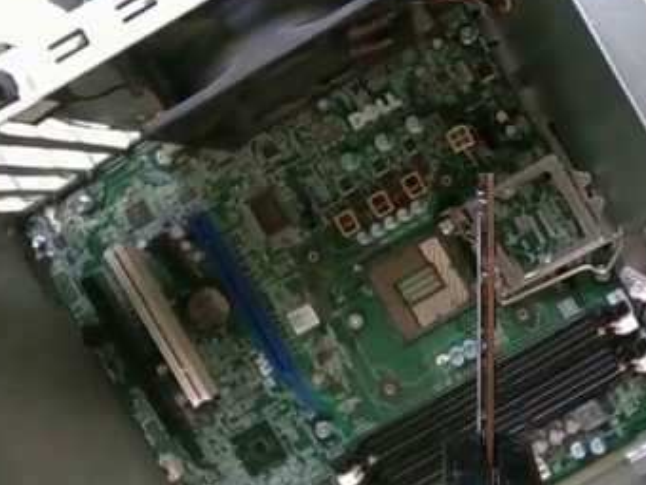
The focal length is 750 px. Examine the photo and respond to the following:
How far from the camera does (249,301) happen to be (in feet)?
1.215

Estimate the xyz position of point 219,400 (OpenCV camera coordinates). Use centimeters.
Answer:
(-5.0, 7.8, 38.4)

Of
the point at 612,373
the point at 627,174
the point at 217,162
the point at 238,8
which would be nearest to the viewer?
the point at 238,8

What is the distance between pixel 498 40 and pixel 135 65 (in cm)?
19.1

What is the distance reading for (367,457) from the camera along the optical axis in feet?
1.209

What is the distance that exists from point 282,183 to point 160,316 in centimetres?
8.5

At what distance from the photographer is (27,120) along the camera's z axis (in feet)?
0.787

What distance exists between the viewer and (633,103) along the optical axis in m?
0.208

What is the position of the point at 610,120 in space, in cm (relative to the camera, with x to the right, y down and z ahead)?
(9.7, -4.1, 24.2)

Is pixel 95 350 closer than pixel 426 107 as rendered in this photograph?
No

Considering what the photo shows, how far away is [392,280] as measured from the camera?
14.29 inches

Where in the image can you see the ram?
[485, 312]

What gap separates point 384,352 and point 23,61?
21.3 centimetres

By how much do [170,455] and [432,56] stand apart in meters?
0.235

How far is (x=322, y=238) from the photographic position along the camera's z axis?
37.0cm

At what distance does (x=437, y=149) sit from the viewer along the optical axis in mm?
356

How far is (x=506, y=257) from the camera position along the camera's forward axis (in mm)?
349

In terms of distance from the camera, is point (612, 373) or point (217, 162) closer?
point (612, 373)
